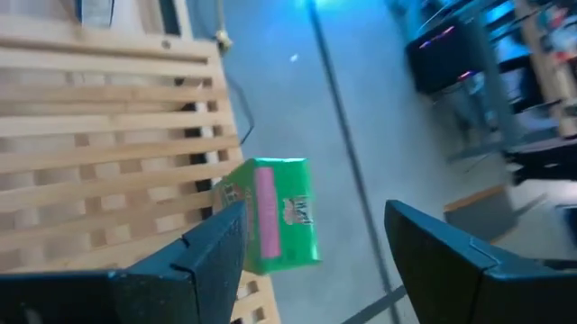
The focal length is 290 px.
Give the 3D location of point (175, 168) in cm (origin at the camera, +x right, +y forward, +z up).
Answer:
(-11.1, 27.2, -0.6)

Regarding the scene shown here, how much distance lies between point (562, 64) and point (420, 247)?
3.298m

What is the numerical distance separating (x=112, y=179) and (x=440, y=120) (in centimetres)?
309.1

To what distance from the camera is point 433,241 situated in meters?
0.075

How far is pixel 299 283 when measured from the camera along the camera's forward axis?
1511mm

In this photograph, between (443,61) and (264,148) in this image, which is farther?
(443,61)

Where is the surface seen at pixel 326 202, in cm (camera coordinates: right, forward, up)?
(19.7, 176.7, -23.8)

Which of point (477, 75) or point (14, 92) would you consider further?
point (477, 75)

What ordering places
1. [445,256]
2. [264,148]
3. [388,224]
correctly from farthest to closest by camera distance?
[264,148]
[388,224]
[445,256]

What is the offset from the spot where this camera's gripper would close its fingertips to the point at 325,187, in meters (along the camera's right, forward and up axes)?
(0.178, 1.677, -0.134)

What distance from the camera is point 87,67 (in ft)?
0.819

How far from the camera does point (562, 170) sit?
9.046 ft

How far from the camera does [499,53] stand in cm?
258.9

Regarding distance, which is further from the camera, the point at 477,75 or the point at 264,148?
the point at 477,75

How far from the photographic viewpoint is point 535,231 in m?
3.511

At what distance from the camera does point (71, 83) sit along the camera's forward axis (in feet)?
0.790

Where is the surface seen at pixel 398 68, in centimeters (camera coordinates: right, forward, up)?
(94.4, 264.9, 85.4)

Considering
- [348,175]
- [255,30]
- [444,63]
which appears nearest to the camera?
[255,30]

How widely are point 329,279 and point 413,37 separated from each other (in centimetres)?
256.2

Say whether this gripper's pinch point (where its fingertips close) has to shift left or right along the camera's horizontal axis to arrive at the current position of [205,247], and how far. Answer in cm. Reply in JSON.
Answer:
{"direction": "left", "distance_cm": 3.1}

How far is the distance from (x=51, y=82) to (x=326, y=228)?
1.595 meters

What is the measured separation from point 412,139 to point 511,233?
1.777 metres

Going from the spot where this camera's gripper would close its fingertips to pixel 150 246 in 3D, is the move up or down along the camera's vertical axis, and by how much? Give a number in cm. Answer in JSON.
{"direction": "down", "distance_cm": 5.2}

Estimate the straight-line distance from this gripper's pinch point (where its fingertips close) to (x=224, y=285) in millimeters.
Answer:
46

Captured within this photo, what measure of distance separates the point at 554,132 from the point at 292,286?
257.1 cm

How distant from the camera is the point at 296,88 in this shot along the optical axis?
185.5 centimetres

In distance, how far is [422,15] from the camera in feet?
10.535
